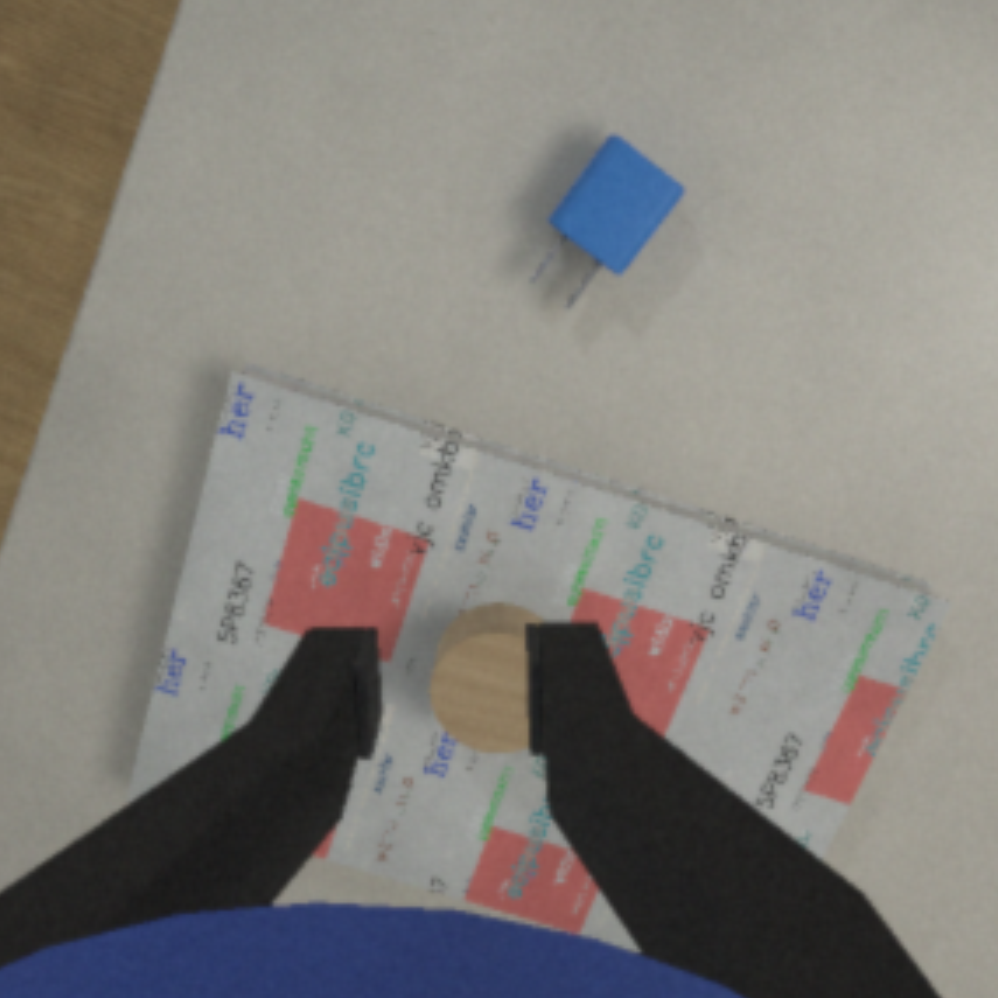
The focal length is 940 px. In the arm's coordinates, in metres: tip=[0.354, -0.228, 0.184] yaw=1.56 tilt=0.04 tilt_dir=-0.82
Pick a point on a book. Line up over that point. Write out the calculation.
Book: pixel (551, 544)
Going straight down, the gripper lands at: (491, 434)
Offset right in the picture ≈ 0.018 m
Offset up in the picture ≈ -0.032 m
Picture right, in the arm's axes = (cos(yaw), sin(yaw)) = (cos(1.56), sin(1.56)) = (0.011, 1.000)
Picture up, in the arm's axes = (-sin(yaw), cos(yaw)) = (-1.000, 0.011)
Move = offset right × picture right + offset up × picture up = 0.018 × (0.011, 1.000) + (-0.032) × (-1.000, 0.011) = (0.032, 0.018) m
Target = tip + move = (0.354, -0.228) + (0.032, 0.018) = (0.386, -0.210) m
Distance to move = √(0.032² + 0.018²) = 0.037 m
Already lined up (within 0.02 m)? 0.037 ≥ 0.02, so no
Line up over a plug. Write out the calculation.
Plug: pixel (614, 208)
Going straight down, the gripper lands at: (491, 434)
Offset right in the picture ≈ 0.036 m
Offset up in the picture ≈ 0.068 m
Picture right, in the arm's axes = (cos(yaw), sin(yaw)) = (cos(1.56), sin(1.56)) = (0.011, 1.000)
Picture up, in the arm's axes = (-sin(yaw), cos(yaw)) = (-1.000, 0.011)
Move = offset right × picture right + offset up × picture up = 0.036 × (0.011, 1.000) + 0.068 × (-1.000, 0.011) = (-0.068, 0.037) m
Target = tip + move = (0.354, -0.228) + (-0.068, 0.037) = (0.286, -0.191) m
Distance to move = √((-0.068)² + 0.037²) = 0.077 m
Already lined up (within 0.02 m)? 0.077 ≥ 0.02, so no
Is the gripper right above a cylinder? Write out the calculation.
Cylinder: pixel (484, 677)
Going straight down, the gripper lands at: (491, 434)
Offset right in the picture ≈ -0.002 m
Offset up in the picture ≈ -0.065 m
Picture right, in the arm's axes = (cos(yaw), sin(yaw)) = (cos(1.56), sin(1.56)) = (0.011, 1.000)
Picture up, in the arm's axes = (-sin(yaw), cos(yaw)) = (-1.000, 0.011)
Move = offset right × picture right + offset up × picture up = -0.002 × (0.011, 1.000) + (-0.065) × (-1.000, 0.011) = (0.065, -0.003) m
Target = tip + move = (0.354, -0.228) + (0.065, -0.003) = (0.419, -0.231) m
Distance to move = √(0.065² + (-0.003)²) = 0.065 m
Lined up (within 0.02 m)? 0.065 ≥ 0.02, so no
